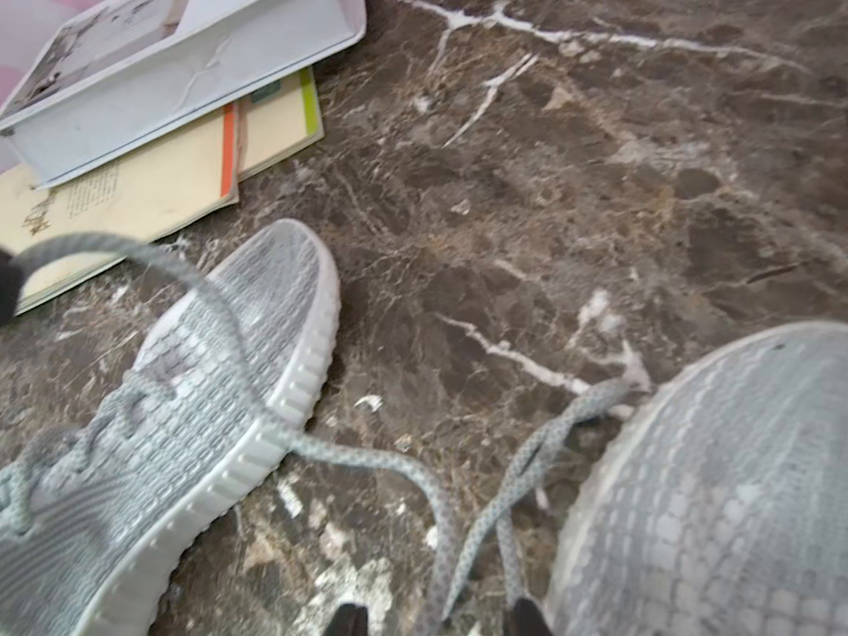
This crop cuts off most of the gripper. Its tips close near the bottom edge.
Checking alignment with the shoe at (19, 594): does the arm go left or right?
A. right
B. left
Answer: B. left
Checking alignment with the yellow booklet at (172, 180): does the arm go left or right?
A. left
B. right
Answer: A. left
Going by the picture from the wrist, should the gripper shift up or shift down to point at the yellow booklet at (172, 180)?
A. up
B. down
Answer: A. up
how far ahead along the gripper direction is the yellow booklet at (172, 180)
A. 0.268 meters
B. 0.098 meters
C. 0.443 meters
D. 0.162 meters
Answer: A. 0.268 meters
how far do I still have to push forward to be even with the shoe at (19, 594)
A. 0.042 meters
B. 0.120 meters
C. 0.071 meters
Answer: A. 0.042 meters
